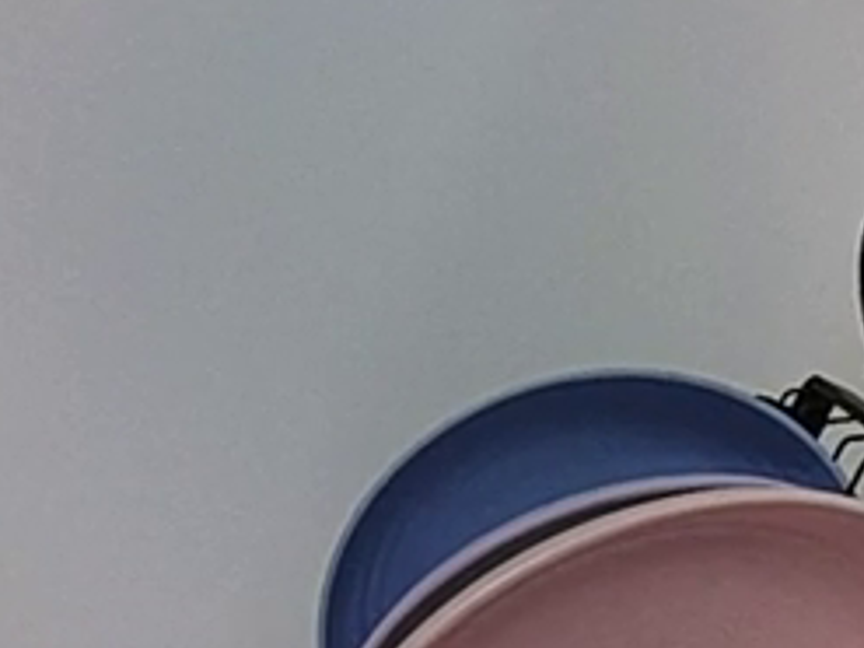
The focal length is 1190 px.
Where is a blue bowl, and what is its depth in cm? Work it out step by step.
Location: (568, 436)
Edges: (326, 582), (768, 404)
Apparent size = √((768 − 326)² + (582 − 404)²) = 476 px
Actual size ≈ 15.8 cm
Distance = focal length × actual size / apparent size = 1190 × 15.8 / 476 = 39.5 cm
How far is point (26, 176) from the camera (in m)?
0.635
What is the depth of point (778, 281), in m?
0.782
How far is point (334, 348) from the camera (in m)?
0.658
